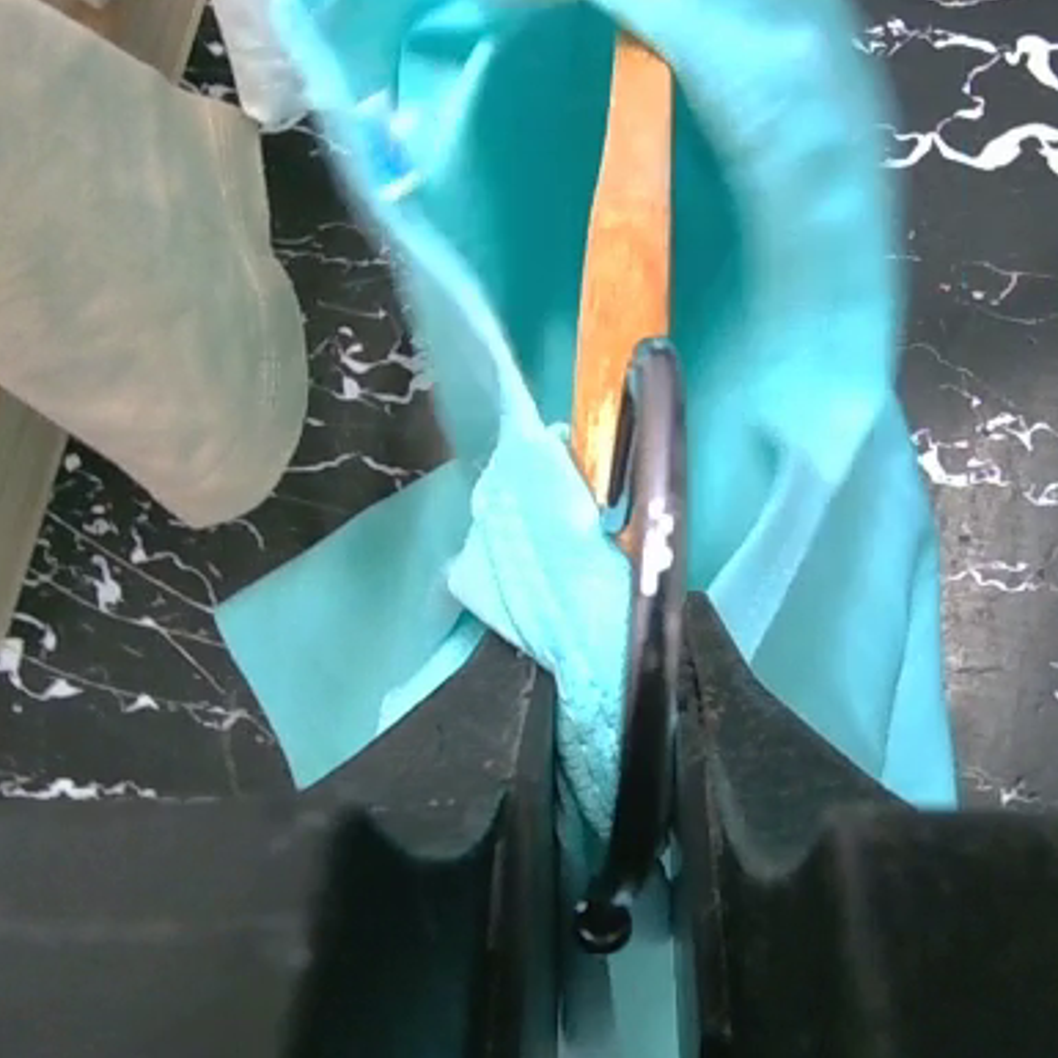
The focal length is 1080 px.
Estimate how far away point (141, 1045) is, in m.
0.03
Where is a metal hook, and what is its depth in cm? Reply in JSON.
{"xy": [644, 504], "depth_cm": 11.9}
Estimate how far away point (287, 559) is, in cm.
42.5
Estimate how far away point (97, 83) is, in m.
0.22
